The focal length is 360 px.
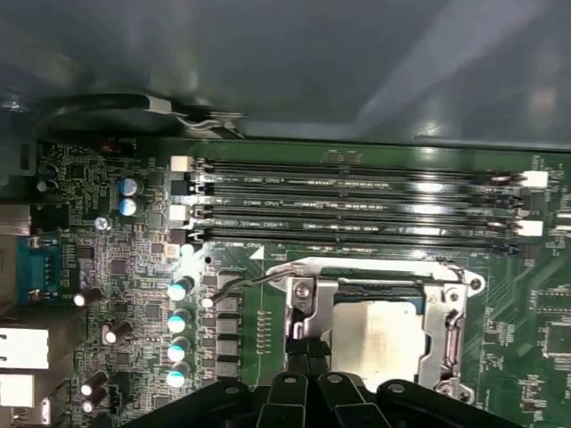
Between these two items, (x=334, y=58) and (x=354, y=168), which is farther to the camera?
(x=354, y=168)

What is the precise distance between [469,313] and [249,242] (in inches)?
4.40

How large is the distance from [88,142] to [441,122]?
0.138 metres

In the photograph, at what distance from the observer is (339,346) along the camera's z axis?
0.163 m

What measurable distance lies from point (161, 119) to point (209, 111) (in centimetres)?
1.8

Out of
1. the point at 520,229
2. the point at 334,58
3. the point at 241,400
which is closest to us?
the point at 334,58

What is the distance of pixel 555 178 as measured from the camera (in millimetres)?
164

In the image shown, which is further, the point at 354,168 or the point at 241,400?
the point at 354,168

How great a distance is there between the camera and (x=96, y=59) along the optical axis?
85mm

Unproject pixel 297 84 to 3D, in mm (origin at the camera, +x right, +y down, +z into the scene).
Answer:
(4, -37, 97)

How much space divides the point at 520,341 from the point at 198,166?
175 millimetres

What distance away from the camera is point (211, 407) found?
97mm

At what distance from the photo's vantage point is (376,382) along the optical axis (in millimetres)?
164

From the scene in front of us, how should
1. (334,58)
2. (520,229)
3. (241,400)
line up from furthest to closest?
1. (520,229)
2. (241,400)
3. (334,58)

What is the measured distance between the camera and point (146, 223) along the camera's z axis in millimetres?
167

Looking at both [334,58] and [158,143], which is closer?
[334,58]

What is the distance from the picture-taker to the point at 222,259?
168 mm

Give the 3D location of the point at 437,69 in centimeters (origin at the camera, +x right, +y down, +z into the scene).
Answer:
(3.5, -3.4, 7.9)

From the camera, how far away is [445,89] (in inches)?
3.58

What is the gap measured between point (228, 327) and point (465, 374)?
4.65 inches

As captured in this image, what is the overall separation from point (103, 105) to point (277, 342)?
125 mm

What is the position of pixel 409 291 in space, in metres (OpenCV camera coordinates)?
(0.058, 0.034, 0.165)

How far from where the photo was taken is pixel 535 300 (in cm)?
16.9
